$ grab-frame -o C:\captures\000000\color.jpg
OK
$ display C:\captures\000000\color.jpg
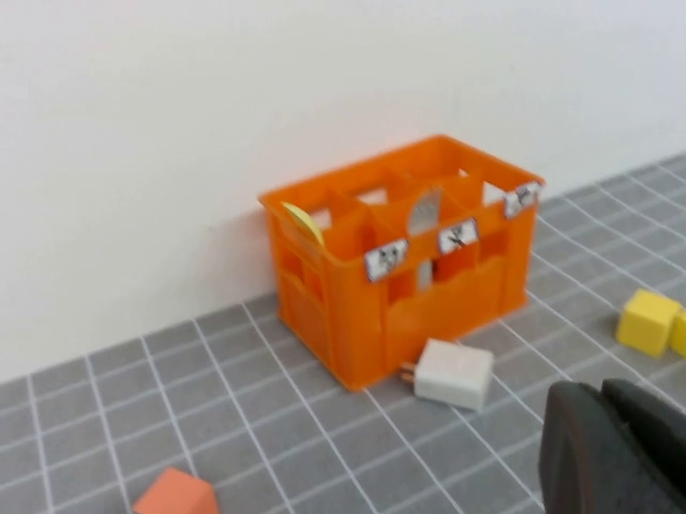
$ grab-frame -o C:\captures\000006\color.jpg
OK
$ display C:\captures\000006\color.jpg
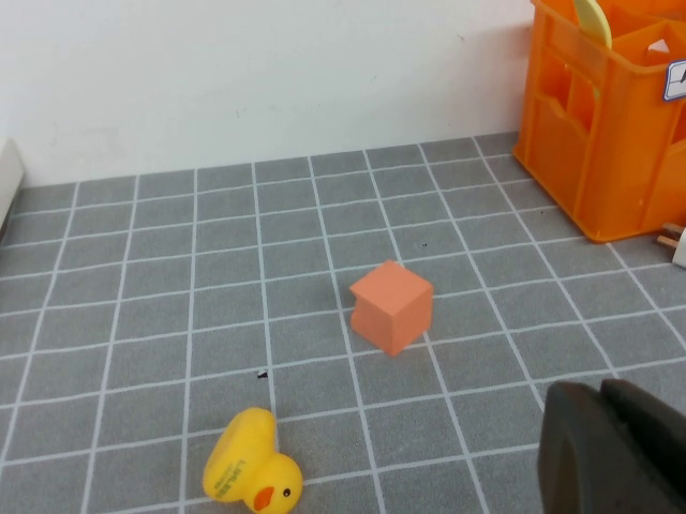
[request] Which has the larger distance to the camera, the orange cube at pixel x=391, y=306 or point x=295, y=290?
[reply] point x=295, y=290
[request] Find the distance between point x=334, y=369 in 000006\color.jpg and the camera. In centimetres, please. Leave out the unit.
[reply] 39.0
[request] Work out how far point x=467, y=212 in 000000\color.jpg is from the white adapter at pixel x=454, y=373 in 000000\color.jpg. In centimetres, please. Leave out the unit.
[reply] 13.7
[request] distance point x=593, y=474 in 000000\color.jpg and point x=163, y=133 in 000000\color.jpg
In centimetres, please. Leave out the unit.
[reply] 49.4
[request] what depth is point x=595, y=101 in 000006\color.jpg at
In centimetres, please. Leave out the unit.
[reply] 42.1
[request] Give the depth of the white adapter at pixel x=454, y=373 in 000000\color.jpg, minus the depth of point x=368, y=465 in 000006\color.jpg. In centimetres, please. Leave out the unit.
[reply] 16.1
